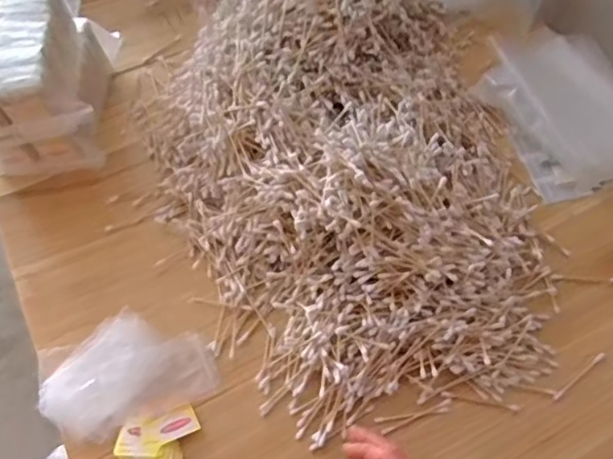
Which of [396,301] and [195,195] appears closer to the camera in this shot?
[396,301]

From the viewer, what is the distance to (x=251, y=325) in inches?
22.34

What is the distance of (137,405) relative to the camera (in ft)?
1.71

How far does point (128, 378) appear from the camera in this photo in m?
0.53

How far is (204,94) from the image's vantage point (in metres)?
0.67

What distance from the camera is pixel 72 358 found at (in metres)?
0.55

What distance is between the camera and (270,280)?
0.59m

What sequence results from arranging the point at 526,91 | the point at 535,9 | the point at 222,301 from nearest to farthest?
1. the point at 222,301
2. the point at 526,91
3. the point at 535,9

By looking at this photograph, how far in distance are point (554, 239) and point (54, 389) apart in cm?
50.0

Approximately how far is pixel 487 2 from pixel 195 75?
1.304ft

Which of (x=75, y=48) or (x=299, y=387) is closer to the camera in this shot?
(x=299, y=387)

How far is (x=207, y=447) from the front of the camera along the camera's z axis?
503 millimetres

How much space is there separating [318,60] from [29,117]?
31.0 centimetres

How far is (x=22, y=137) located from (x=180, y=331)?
10.62 inches

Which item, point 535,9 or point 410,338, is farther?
point 535,9

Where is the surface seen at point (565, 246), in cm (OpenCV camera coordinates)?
(25.8, 1.8, 57.7)

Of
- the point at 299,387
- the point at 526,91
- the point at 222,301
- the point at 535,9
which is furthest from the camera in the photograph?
the point at 535,9

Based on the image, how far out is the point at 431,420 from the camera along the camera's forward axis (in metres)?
0.50

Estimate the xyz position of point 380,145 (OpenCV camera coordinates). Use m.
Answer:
(0.075, -0.083, 0.596)

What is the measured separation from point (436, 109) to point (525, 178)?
0.12 m

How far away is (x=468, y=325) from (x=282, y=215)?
0.21m

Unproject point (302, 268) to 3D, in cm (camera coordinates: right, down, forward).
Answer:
(-0.3, 4.0, 57.1)

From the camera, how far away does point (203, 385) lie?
0.54 metres
